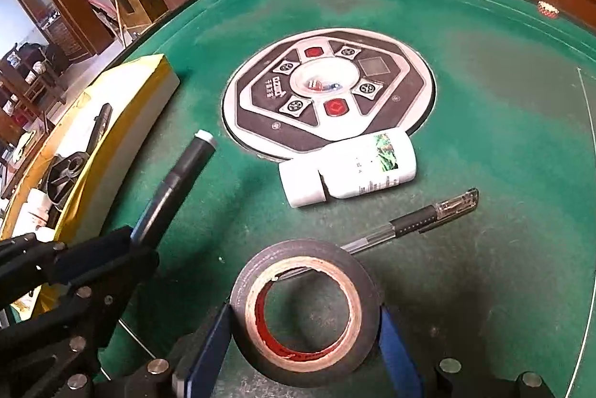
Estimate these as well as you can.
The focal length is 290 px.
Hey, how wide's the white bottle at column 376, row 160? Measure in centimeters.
3.3 centimeters
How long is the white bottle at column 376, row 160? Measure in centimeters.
7.8 centimeters
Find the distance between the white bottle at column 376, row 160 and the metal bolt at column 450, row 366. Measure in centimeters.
11.6 centimeters
